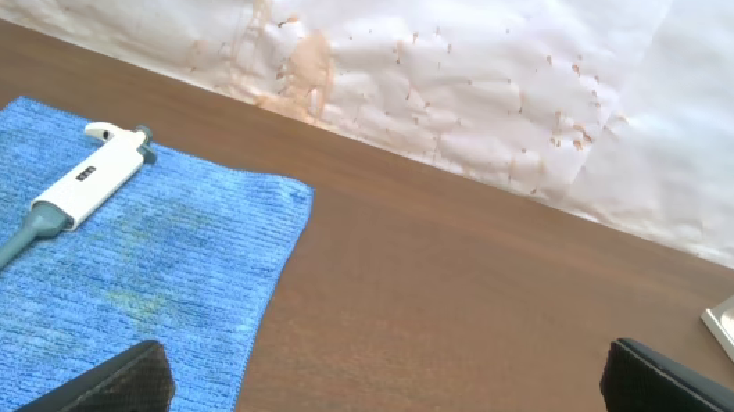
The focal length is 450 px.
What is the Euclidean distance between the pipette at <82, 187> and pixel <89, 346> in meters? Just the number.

0.135

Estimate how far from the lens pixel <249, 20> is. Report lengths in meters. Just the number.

0.566

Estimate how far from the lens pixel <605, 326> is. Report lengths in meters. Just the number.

0.432

